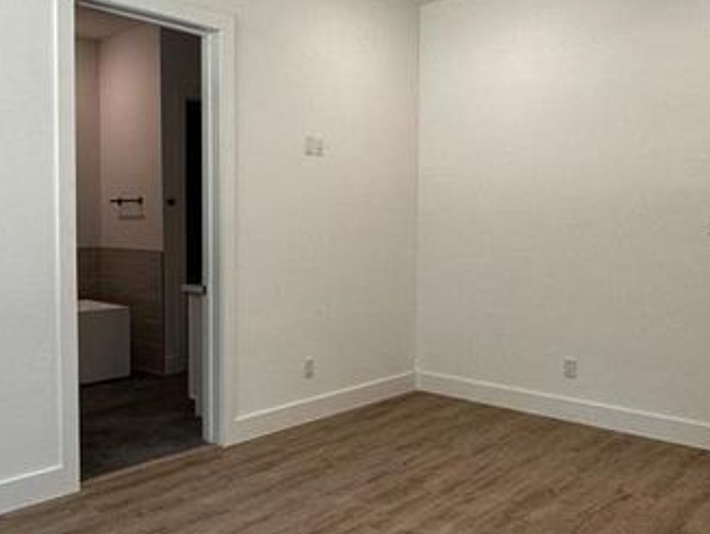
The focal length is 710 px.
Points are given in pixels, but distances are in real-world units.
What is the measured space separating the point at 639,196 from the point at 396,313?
172 centimetres

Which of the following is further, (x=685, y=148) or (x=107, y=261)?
(x=107, y=261)

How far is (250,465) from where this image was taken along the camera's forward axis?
140 inches

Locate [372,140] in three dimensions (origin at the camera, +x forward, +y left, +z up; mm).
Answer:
(4721, -95, 843)

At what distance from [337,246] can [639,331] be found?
183 cm

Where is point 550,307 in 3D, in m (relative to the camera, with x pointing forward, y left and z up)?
(4.57, -1.20, -0.25)

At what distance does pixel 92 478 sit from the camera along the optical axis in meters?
3.30

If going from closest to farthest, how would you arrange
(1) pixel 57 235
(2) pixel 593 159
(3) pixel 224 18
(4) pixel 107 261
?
(1) pixel 57 235, (3) pixel 224 18, (2) pixel 593 159, (4) pixel 107 261

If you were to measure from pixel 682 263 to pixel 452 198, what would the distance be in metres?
1.51

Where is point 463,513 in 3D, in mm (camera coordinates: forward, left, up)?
(3068, -445, -1042)

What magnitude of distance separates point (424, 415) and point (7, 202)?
2808mm

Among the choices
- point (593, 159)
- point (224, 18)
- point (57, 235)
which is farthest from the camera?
point (593, 159)

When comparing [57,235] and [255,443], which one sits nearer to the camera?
[57,235]

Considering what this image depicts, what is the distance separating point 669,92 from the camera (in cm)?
409

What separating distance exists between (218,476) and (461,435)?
58.2 inches

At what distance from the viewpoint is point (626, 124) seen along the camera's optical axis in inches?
167

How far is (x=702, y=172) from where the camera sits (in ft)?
13.2

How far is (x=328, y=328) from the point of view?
4472mm

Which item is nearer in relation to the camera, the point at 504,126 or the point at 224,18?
the point at 224,18

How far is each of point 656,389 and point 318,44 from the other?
9.22ft

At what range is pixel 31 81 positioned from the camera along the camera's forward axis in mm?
2880

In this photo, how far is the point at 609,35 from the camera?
428 centimetres

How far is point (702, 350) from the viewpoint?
4.03 meters
